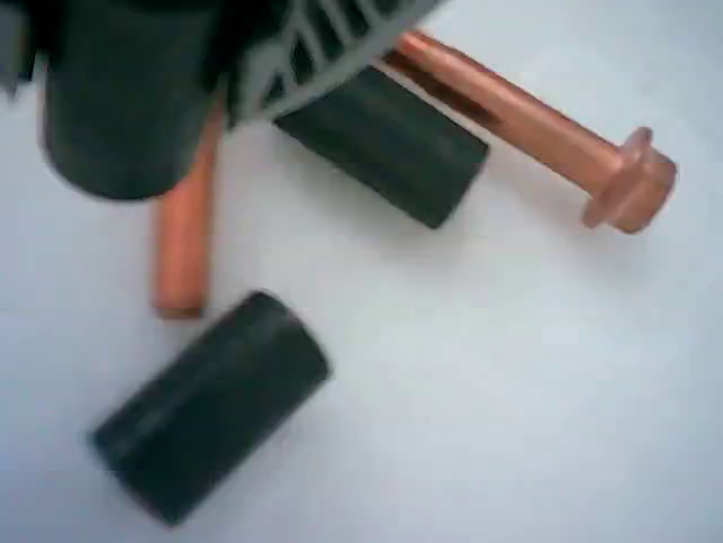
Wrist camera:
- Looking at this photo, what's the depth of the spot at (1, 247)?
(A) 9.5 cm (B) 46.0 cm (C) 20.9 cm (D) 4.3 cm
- (C) 20.9 cm
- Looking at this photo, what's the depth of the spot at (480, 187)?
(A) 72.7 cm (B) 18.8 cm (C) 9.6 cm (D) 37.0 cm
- (B) 18.8 cm
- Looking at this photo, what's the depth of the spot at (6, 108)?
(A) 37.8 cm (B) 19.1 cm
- (B) 19.1 cm
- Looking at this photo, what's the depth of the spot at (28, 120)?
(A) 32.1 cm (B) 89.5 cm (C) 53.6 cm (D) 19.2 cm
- (D) 19.2 cm
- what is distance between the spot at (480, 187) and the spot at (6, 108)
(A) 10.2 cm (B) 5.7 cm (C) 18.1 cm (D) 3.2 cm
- (C) 18.1 cm
